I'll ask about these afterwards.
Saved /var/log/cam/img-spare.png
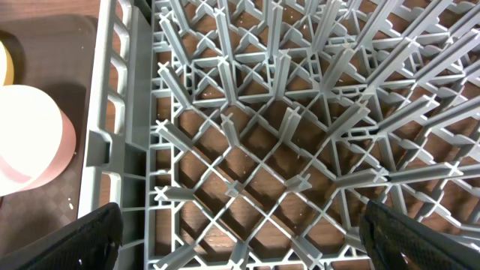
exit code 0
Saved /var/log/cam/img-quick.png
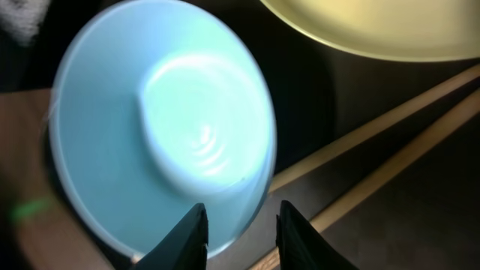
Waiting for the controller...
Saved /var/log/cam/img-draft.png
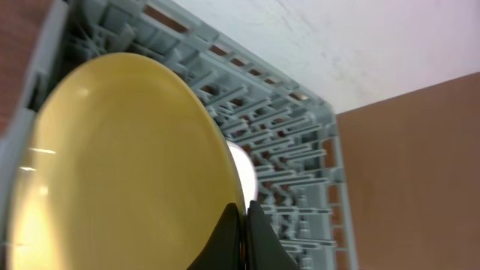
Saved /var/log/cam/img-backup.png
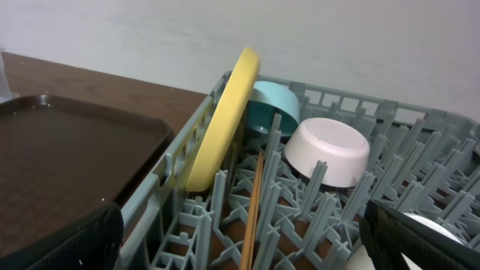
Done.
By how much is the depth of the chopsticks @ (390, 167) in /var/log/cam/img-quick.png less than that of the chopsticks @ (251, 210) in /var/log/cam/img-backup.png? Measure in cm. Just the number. 15.9
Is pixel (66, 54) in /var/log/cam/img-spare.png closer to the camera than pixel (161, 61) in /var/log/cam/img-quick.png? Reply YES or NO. NO
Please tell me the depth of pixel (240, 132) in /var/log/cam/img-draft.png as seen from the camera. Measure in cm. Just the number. 41.4
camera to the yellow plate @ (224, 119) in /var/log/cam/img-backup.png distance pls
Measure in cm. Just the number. 22.7
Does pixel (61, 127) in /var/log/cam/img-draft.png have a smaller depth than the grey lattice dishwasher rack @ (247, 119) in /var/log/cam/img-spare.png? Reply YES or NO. YES
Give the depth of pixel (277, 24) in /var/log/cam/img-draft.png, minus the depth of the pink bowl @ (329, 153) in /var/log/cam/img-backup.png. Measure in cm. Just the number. 10.0
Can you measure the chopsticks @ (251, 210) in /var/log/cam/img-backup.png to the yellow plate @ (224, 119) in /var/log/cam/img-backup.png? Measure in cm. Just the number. 11.7
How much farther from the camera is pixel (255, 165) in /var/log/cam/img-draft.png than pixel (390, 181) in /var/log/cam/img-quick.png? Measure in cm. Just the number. 30.9
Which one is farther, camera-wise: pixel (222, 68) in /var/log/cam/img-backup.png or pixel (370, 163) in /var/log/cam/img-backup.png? pixel (222, 68) in /var/log/cam/img-backup.png
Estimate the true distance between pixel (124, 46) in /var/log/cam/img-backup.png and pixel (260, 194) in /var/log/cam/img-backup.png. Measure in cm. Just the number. 53.1
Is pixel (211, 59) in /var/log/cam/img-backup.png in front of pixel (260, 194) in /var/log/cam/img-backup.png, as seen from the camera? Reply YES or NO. NO
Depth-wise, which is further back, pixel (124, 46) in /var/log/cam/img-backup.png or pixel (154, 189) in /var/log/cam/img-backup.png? pixel (124, 46) in /var/log/cam/img-backup.png
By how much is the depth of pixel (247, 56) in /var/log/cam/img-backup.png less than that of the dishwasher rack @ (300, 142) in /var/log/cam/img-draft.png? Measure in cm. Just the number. 27.8
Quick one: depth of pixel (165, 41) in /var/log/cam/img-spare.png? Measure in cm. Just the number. 30.9
